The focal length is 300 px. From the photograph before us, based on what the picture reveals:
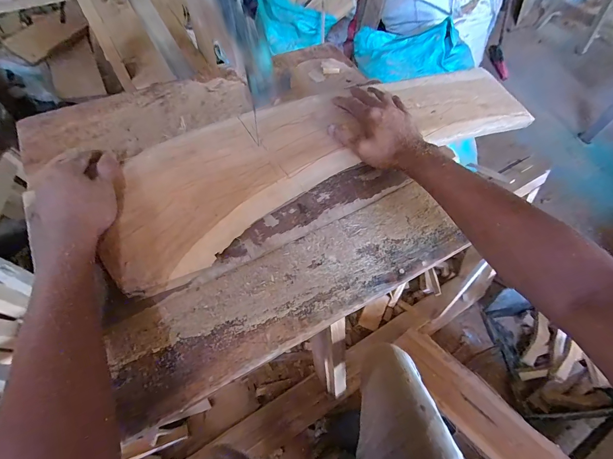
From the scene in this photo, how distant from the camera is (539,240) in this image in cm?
31.7

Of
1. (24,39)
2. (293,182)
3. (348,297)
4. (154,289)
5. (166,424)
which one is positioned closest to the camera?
(154,289)

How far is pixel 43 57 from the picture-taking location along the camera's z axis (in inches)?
43.18

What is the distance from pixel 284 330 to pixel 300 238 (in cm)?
12.4

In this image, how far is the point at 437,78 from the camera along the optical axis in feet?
1.874

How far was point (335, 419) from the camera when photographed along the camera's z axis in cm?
97.1

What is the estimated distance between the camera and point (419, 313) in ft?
3.917

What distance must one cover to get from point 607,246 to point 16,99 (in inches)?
106.10

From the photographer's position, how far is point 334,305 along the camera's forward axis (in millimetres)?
377

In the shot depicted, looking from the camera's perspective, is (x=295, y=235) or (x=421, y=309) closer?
(x=295, y=235)

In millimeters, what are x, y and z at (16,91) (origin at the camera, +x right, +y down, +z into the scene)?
(-1168, -556, 1215)

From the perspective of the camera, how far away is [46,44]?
1.145 m

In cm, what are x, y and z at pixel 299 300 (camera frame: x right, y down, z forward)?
(-0.8, 8.9, 37.7)

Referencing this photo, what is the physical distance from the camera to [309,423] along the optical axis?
3.184 ft

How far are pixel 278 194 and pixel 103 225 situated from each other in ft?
0.695

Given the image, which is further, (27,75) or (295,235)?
(27,75)

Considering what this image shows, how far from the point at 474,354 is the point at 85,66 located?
1907mm

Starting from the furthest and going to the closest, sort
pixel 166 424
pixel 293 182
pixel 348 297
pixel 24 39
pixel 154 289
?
1. pixel 24 39
2. pixel 166 424
3. pixel 293 182
4. pixel 348 297
5. pixel 154 289

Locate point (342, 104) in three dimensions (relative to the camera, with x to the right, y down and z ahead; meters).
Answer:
(0.056, -0.198, 0.479)

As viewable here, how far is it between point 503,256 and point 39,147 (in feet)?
2.169

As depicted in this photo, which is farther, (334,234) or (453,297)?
(453,297)

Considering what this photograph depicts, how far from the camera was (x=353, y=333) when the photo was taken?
1.133m

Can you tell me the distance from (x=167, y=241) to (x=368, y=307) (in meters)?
0.933
